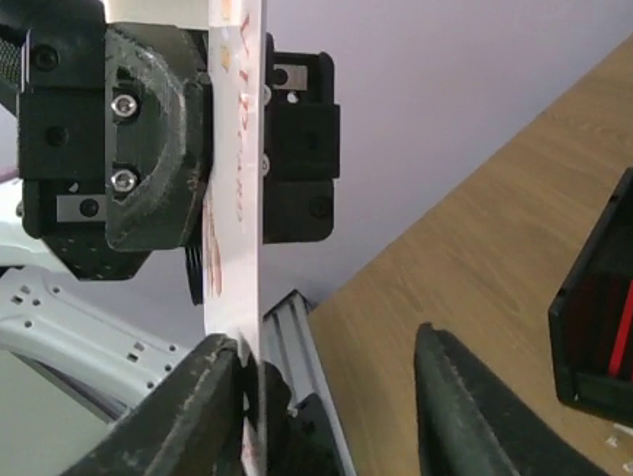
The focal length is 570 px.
<question>How far left or right should I steer the arm to line up with the white card in mm? Roughly is fine.</question>
<answer>Left by 16 millimeters</answer>
<question>I'd like to know the vertical offset, gripper frame, from my fingers' line to the white card. Measure in mm. Roughly is fine.</question>
<answer>Up by 14 millimeters</answer>
<question>Tell me how much farther the gripper must advance to line up with the white card. Measure in mm. Roughly is fine.</question>
<answer>13 millimeters</answer>
